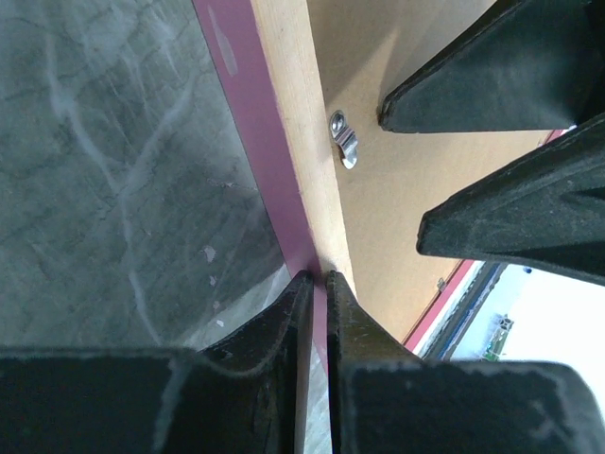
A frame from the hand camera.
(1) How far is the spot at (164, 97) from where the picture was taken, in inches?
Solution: 3.7 inches
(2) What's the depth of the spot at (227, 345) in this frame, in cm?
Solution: 8.2 centimetres
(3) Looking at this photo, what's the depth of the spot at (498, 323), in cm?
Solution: 89.7 centimetres
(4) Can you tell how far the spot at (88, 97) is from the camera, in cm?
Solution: 8.3 centimetres
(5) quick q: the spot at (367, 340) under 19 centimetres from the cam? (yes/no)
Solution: yes
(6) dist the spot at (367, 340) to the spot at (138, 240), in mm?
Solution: 62 millimetres
